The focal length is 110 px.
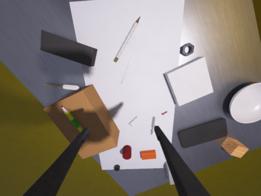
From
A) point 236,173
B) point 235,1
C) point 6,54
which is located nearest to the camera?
point 235,1

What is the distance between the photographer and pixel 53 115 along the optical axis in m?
0.255

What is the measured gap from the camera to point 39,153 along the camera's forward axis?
1.356 m

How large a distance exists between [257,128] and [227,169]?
1622 mm

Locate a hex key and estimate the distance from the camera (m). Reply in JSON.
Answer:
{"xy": [132, 121], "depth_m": 0.333}

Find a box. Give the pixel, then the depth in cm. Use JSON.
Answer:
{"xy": [86, 116], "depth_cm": 25.5}

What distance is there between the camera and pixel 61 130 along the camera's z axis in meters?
0.269

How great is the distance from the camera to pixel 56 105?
9.72 inches

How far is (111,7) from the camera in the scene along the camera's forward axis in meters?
0.241

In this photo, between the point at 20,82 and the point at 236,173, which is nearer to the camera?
the point at 20,82

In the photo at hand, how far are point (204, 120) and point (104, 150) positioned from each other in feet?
1.031

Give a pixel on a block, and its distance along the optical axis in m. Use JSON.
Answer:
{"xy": [68, 48], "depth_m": 0.246}

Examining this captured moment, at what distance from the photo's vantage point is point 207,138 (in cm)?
34.7

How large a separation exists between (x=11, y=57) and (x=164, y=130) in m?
0.472

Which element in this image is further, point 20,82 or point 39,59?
point 20,82

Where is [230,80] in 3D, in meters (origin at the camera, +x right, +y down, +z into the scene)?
(0.272, -0.047, 0.293)

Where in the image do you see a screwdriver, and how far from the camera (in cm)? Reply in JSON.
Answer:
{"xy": [66, 87], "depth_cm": 28.9}

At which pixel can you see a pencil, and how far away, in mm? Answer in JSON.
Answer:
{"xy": [126, 40], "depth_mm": 255}

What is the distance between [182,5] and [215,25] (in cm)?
9.1

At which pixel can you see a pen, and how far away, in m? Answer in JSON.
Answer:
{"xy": [73, 121], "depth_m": 0.250}

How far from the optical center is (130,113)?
0.328m

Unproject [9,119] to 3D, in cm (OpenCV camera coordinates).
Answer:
(-134.7, 24.3, 119.5)

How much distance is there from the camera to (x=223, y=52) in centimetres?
27.0
